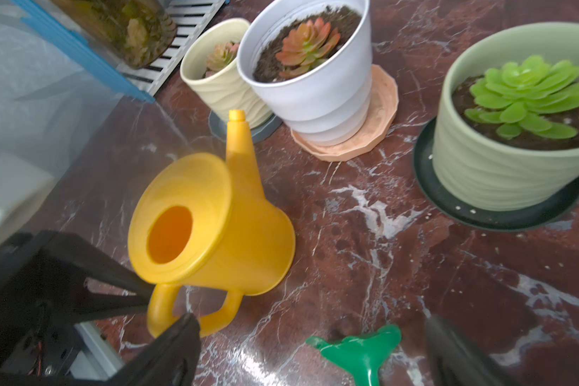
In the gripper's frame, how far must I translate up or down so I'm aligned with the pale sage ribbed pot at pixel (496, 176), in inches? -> It's 0.9 in up in the gripper's frame.
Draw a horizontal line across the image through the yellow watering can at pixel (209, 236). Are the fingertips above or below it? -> In the image, the fingertips are below the yellow watering can at pixel (209, 236).
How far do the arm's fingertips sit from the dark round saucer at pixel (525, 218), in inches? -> 7.9 in away.
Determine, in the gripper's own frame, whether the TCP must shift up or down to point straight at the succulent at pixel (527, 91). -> You'd move up.
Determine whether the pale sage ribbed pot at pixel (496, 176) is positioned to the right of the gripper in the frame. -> yes
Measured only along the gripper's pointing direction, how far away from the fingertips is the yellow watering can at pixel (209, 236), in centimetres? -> Around 6.4 cm to go.
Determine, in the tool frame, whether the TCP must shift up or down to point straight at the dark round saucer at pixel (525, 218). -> It's down in the gripper's frame.
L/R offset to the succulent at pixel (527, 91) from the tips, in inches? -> About 5.6 in to the right, I think.
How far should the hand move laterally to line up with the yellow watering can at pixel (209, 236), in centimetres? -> Approximately 6.8 cm to the left.
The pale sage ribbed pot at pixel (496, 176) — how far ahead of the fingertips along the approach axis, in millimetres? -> I'd say 86 mm.
